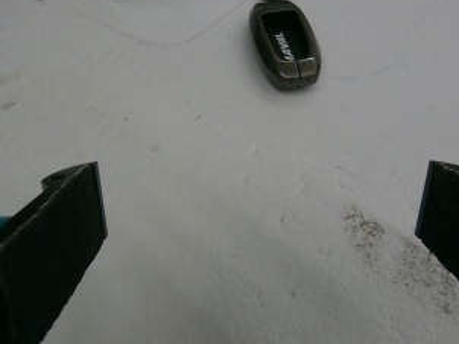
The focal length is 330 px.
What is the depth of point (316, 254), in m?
0.144
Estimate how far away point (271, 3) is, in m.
0.237
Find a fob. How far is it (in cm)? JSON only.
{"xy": [281, 29], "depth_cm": 21.9}
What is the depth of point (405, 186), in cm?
16.2
